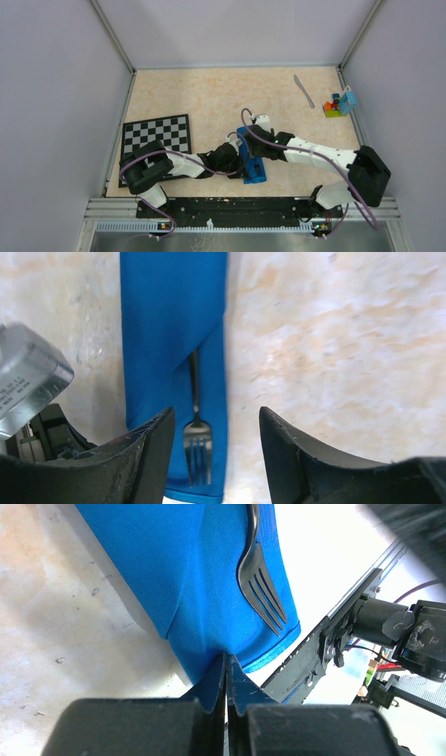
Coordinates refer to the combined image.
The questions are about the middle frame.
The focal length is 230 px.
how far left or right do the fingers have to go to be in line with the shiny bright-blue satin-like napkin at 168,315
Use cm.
Roughly 3.8 cm left for the shiny bright-blue satin-like napkin at 168,315.
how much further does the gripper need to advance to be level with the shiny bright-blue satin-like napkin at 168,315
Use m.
Approx. 0.072 m.
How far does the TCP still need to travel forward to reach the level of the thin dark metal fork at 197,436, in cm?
1.7 cm in the pointing direction.
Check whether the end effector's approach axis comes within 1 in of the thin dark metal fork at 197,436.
no
